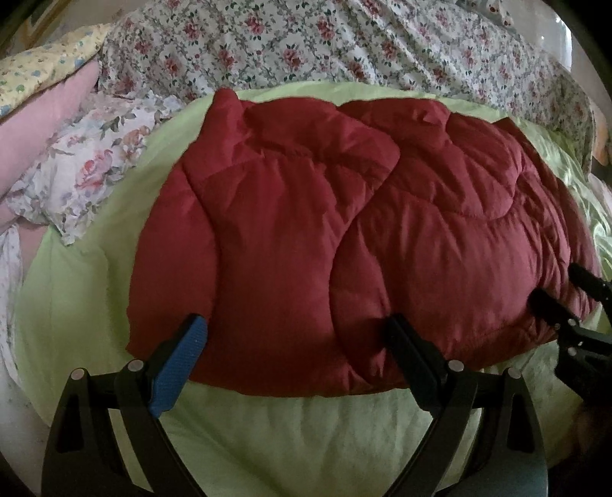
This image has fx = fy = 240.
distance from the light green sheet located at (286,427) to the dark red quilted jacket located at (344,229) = 15.2 centimeters.
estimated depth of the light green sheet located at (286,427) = 14.4 centimeters.
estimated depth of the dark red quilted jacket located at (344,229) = 12.8 centimeters.
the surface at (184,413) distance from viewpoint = 14.7 centimeters.
